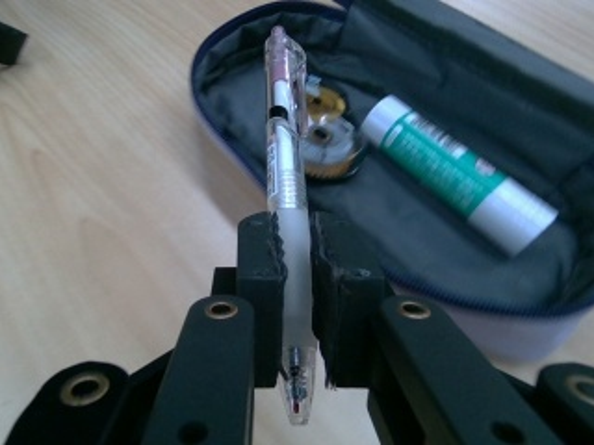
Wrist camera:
**Question:** narrower than 6 centimeters, the glue stick? Yes or no?
**Answer:** yes

**Question:** How long is the glue stick in reality?
**Answer:** around 9.5 centimeters

